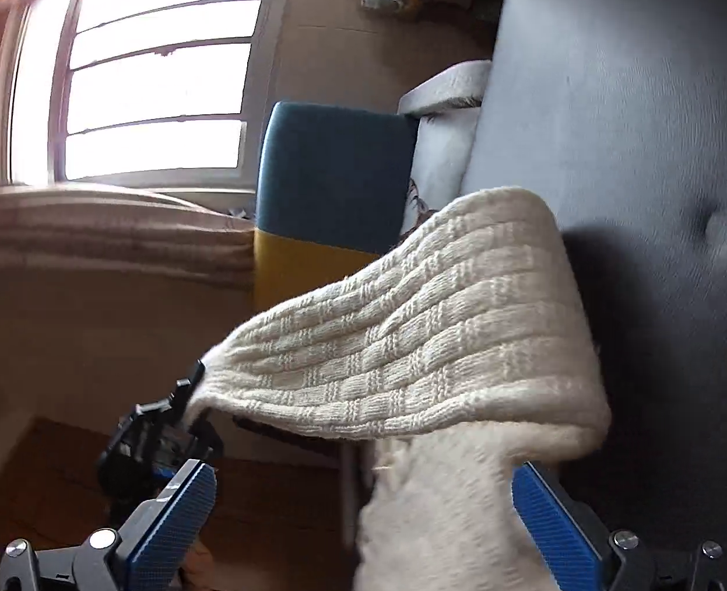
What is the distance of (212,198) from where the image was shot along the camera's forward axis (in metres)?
1.112

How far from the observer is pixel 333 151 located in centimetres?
85.8

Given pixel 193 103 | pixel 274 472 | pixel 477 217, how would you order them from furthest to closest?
1. pixel 274 472
2. pixel 193 103
3. pixel 477 217

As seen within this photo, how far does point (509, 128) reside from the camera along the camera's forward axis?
24.3 cm

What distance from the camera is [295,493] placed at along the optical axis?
5.145ft

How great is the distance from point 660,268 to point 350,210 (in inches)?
33.19

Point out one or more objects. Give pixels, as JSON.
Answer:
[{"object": "black padded table", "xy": [684, 121]}]

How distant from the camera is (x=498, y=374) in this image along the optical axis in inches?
4.35

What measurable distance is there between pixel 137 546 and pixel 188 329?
138.9 cm

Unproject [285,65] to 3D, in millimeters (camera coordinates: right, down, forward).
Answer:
(-244, -763, 976)

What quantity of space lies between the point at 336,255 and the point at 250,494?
127.5 centimetres

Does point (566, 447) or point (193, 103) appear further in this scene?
point (193, 103)

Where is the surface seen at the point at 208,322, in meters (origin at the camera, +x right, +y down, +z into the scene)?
(-0.593, 0.088, 1.284)

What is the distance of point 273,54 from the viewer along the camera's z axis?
96.1 centimetres

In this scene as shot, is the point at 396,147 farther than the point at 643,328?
Yes

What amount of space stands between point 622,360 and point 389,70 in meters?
1.134

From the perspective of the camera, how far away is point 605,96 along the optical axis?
0.456 ft

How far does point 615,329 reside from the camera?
0.404ft
